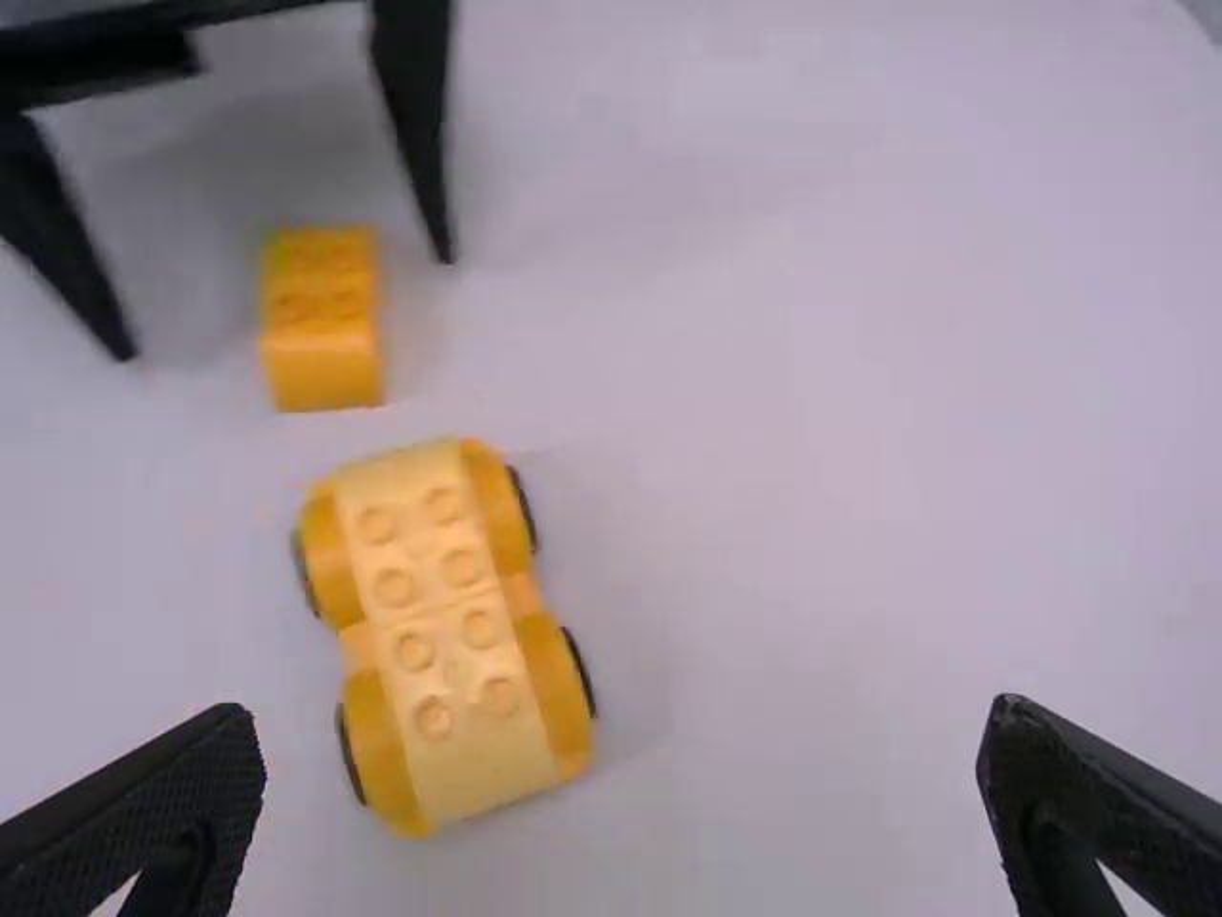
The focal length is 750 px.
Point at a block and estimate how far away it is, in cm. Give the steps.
Location: (319, 342)
Edges: (314, 228), (324, 409)
Span in pixels = √((324 - 314)² + (409 - 228)²) = 181 px
Real span ≈ 5.5 cm
Depth = focal length × real span / span in pixels = 750 × 5.5 / 181 = 22.8 cm
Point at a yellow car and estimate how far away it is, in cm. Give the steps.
Location: (464, 715)
Edges: (378, 458), (495, 808)
Span in pixels = √((495 - 378)² + (808 - 458)²) = 369 px
Real span ≈ 8.9 cm
Depth = focal length × real span / span in pixels = 750 × 8.9 / 369 = 18.1 cm
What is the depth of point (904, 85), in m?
0.312
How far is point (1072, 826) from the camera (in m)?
0.076
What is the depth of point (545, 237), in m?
0.260
